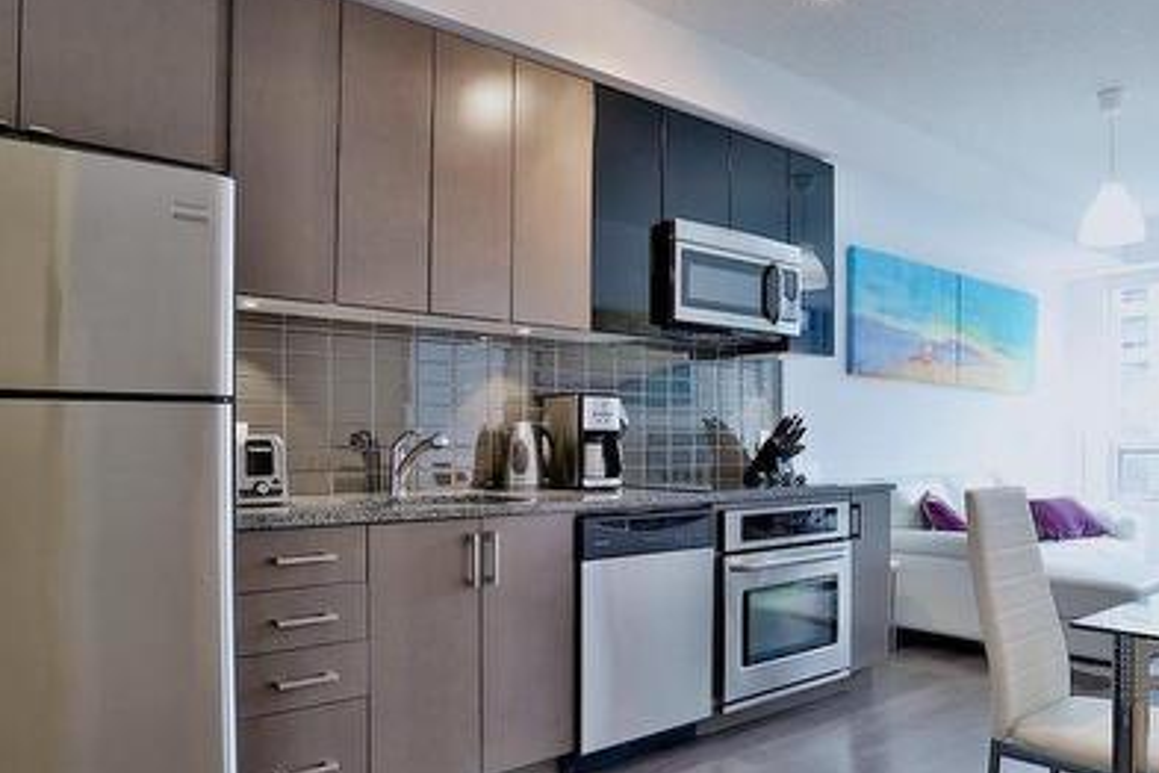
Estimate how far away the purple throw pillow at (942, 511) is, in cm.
480.5
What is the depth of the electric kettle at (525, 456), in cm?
313.3
